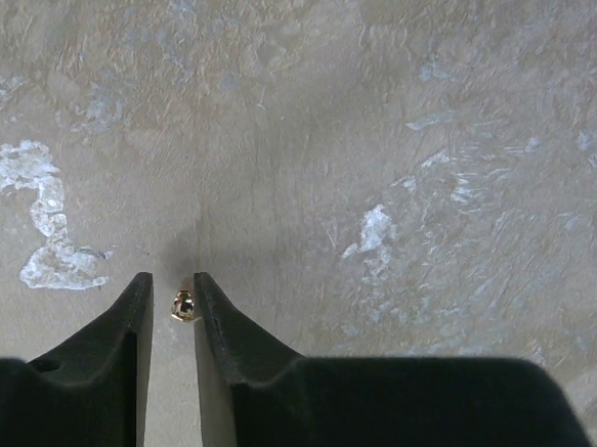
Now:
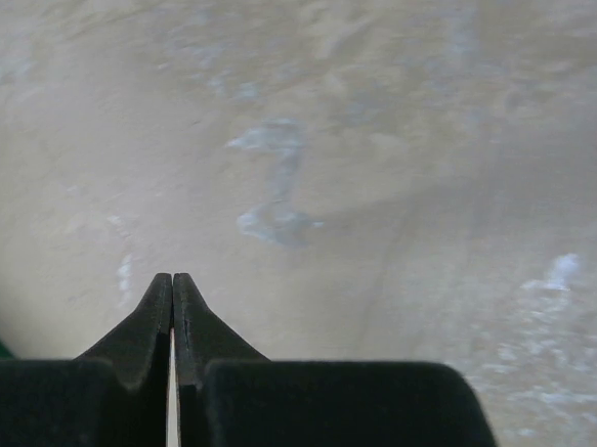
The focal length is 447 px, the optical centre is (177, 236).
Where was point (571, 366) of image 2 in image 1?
[413, 321]
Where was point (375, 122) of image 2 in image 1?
[125, 118]
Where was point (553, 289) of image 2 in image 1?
[372, 249]
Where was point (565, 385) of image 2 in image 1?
[414, 341]
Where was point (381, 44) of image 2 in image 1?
[97, 23]
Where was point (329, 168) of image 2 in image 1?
[96, 186]
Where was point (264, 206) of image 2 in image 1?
[43, 250]
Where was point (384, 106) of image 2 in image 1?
[128, 97]
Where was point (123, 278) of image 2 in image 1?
out of view
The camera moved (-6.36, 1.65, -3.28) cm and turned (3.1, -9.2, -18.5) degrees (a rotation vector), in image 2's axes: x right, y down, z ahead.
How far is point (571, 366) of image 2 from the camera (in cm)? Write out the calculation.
Same point in image 1: (413, 321)
Lens distortion: too large to triangulate
Depth by eye ≈ 17.5 cm
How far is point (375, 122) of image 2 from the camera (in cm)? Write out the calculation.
Same point in image 1: (125, 118)
Lens distortion: small
Without the rotation = (125, 118) rotated by (-3.1, 9.2, 18.5) degrees = (232, 144)
Parallax in x = 232 − 375 = -143 px
Pixels from centre = 232 − 177 = 55 px
Depth = (focal length × move right − pixels from centre × move ahead) ÷ parallax = (447 × (-6.36) − 55 × (-3.28)) ÷ (-143) = (-2842.92 − (-180.4)) ÷ (-143) = -2662.52 ÷ (-143) = 18.6 cm
